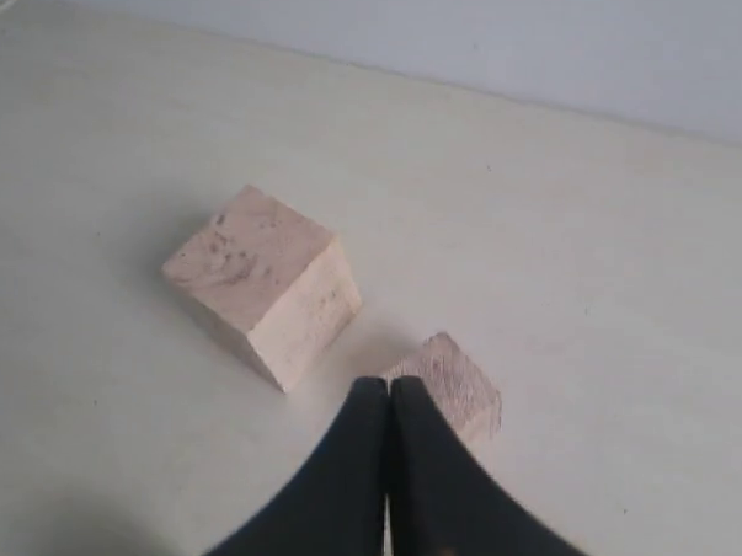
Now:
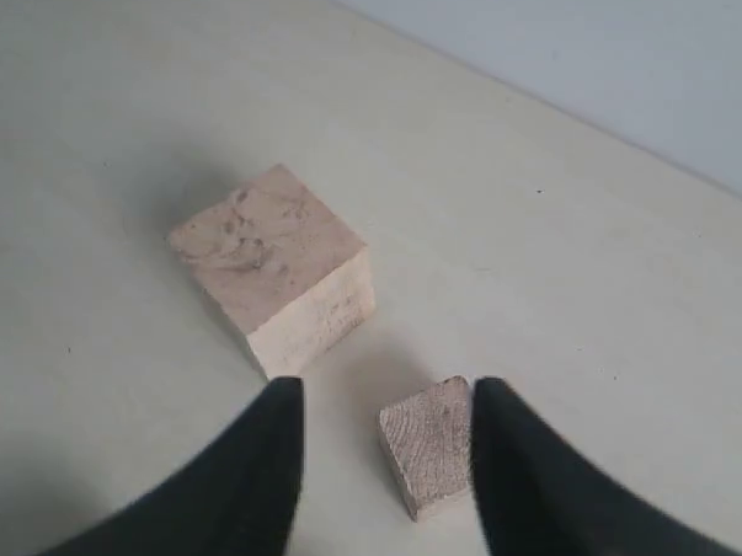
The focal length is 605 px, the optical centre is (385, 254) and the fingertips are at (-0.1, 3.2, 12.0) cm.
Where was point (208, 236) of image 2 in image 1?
[197, 260]
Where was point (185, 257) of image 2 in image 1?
[179, 282]
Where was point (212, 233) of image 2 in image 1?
[200, 256]
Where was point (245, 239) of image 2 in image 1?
[230, 255]
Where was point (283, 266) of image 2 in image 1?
[267, 269]
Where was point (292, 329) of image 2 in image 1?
[287, 325]
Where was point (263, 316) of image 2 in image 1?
[257, 314]
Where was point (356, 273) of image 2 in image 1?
[333, 265]
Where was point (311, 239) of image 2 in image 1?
[287, 241]
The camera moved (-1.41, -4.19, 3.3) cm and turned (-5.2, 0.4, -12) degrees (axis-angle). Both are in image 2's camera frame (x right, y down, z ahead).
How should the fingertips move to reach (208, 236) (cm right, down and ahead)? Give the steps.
In image 1: (197, 260)
Lens distortion: small
Without the rotation = (197, 260) rotated by (5.2, -0.4, 12) degrees = (200, 165)
Disparity in y = 165 − 236 = -71 px
Pixels from centre = 165 − 254 = -89 px
Depth = (focal length × move down − pixels from centre × move ahead) ÷ disparity = (605 × (-4.19) − (-89) × 3.3) ÷ (-71) = (-2534.95 − (-293.7)) ÷ (-71) = -2241.25 ÷ (-71) = 31.6 cm
Right of the camera = (x − centre x) × depth ÷ focal length = (208 − 385) × 31.6 ÷ 605 = -9.2 cm
Down from the camera = (y − centre y) × depth ÷ focal length = (236 − 254) × 31.6 ÷ 605 = -0.9 cm
Offset = (right, down, depth) − fingertips = (-9.2, -0.9, 31.6) − (-0.1, 3.2, 12.0) = (-9.1, -4.1, 19.6) cm
Is that point where the fingertips would close? no
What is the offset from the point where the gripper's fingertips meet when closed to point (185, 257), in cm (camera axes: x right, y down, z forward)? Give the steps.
In image 1: (179, 282)
Lens distortion: small
Without the rotation = (179, 282) rotated by (5.2, -0.4, 12) degrees = (178, 183)
Disparity in y = 183 − 257 = -74 px
Pixels from centre = 183 − 254 = -71 px
Depth = (focal length × move down − pixels from centre × move ahead) ÷ disparity = (605 × (-4.19) − (-71) × 3.3) ÷ (-74) = (-2534.95 − (-234.3)) ÷ (-74) = -2300.65 ÷ (-74) = 31.1 cm
Right of the camera = (x − centre x) × depth ÷ focal length = (185 − 385) × 31.1 ÷ 605 = -10.3 cm
Down from the camera = (y − centre y) × depth ÷ focal length = (257 − 254) × 31.1 ÷ 605 = 0.2 cm
Offset = (right, down, depth) − fingertips = (-10.3, 0.2, 31.1) − (-0.1, 3.2, 12.0) = (-10.2, -3.0, 19.1) cm
Is that point where the fingertips would close? no
